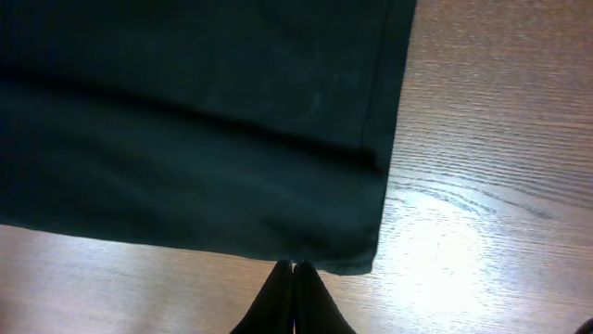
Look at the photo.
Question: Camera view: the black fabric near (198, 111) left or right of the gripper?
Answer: left

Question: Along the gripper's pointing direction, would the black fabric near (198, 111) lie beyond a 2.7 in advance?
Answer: yes

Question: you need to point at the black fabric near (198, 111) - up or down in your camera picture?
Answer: up

